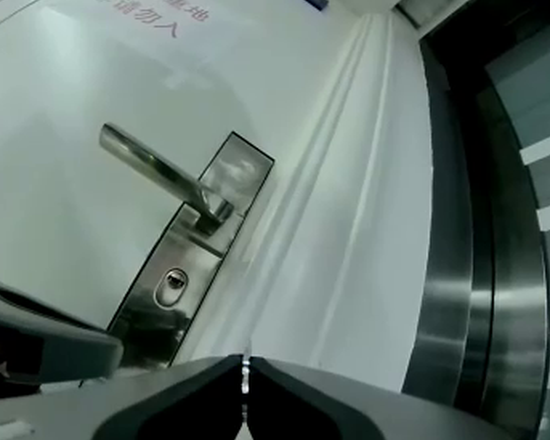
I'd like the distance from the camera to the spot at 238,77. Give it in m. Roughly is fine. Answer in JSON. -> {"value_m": 0.35}
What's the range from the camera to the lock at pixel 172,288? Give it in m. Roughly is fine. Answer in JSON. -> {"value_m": 0.21}
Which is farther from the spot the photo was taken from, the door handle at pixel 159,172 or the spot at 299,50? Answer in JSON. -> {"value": "spot at 299,50"}
